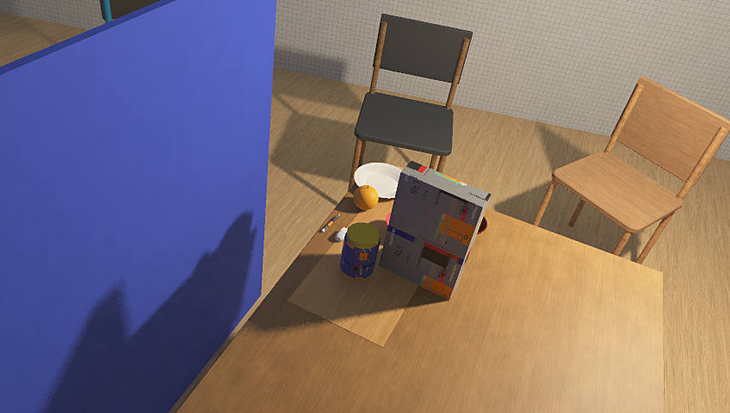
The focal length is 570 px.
### Tell me the distance from the viewpoint to the plate at pixel (379, 178). [m] Leave out the unit.
1.68

### What's the range from the camera to the jar at pixel (360, 250) (m)? Leave out the unit.
1.30

### what depth is the box at pixel (432, 228) at
[m] Leave out the unit.
1.26

### what is distance of pixel (231, 52) to the camera
[m] Leave out the unit.
1.45

### Estimate the camera's range to pixel (81, 375). [m] Leave out the unit.
1.34

### Determine the distance from pixel (81, 375) to the jar at pixel (360, 250). [m] Leave out the unit.
0.72

